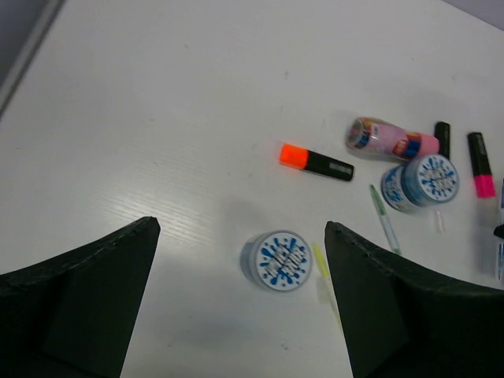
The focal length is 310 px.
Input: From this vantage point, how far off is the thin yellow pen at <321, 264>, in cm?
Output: 39.4 cm
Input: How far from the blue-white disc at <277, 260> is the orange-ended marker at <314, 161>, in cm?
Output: 15.0 cm
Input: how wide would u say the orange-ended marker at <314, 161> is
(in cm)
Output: 2.6 cm
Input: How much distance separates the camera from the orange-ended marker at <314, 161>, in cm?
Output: 40.2 cm
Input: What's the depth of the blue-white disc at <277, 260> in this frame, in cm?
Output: 31.3 cm
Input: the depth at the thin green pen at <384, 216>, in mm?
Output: 429 mm
